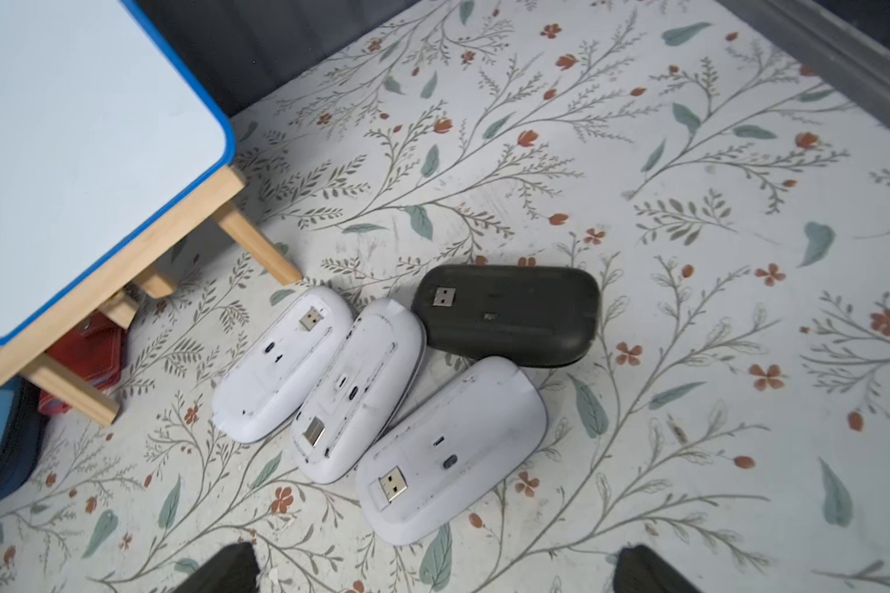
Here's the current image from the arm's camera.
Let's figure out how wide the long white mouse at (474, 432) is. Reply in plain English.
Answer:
The estimated width of the long white mouse at (474, 432) is 5.6 centimeters.
